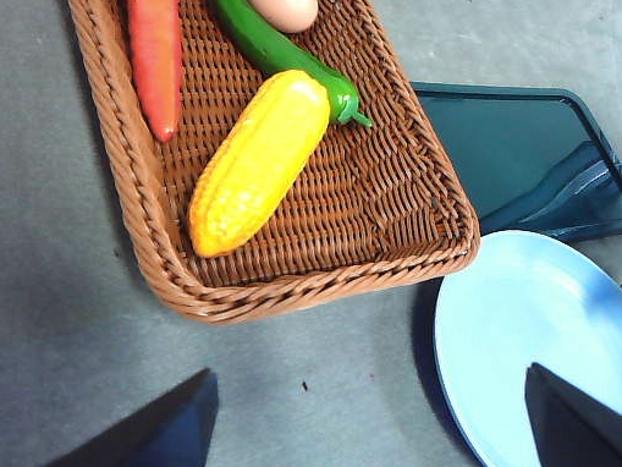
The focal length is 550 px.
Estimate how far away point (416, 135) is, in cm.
36.7
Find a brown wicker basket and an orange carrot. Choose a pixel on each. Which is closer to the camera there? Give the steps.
Brown wicker basket: pixel (304, 290), depth ≈ 26.7 cm
Orange carrot: pixel (154, 27), depth ≈ 32.8 cm
Depths: 26.7 < 32.8
Closer: brown wicker basket
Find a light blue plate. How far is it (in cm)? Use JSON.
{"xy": [548, 345], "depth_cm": 41.1}
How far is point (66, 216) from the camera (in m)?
0.301
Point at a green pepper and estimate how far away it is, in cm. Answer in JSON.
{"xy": [268, 39], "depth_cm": 37.9}
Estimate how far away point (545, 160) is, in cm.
51.6
